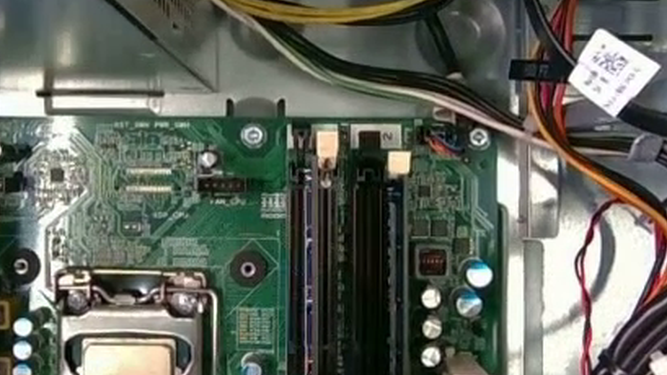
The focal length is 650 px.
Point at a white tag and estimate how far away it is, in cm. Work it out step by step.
Pixel: (610, 75)
Opposite edges: (581, 54), (638, 92)
Size in pixels = sqrt((638 - 581)^2 + (92 - 54)^2) = 69 px
Physical size: about 1.3 cm
Distance from the camera = focal length * physical size / size in pixels = 650 * 1.3 / 69 = 12.2 cm
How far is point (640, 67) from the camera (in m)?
0.122
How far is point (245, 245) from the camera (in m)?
0.210
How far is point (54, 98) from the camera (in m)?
0.217
